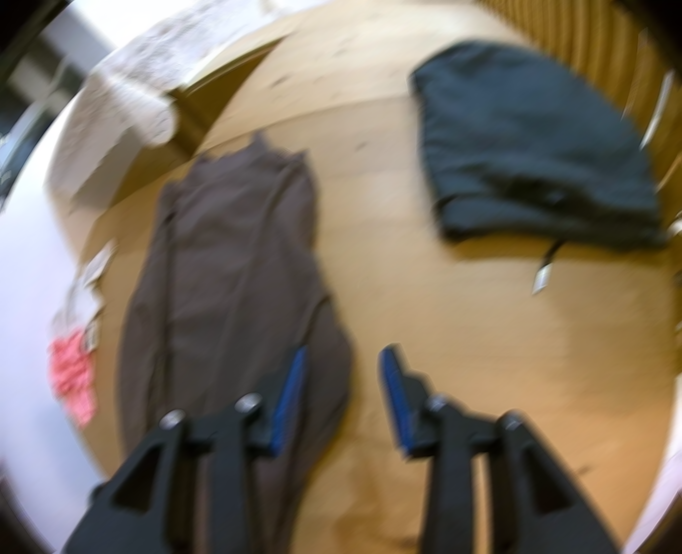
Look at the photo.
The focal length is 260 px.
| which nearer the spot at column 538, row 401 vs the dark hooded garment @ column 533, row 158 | The spot at column 538, row 401. |
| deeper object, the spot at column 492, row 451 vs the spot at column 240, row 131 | The spot at column 240, row 131. |
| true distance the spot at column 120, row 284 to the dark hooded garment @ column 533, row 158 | 69.5 cm. |
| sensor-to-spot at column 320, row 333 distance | 20.5 cm. |
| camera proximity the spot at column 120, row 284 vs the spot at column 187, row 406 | The spot at column 187, row 406. |
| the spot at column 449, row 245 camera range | 20.9 cm. |
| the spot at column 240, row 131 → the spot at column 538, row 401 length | 57.9 cm. |
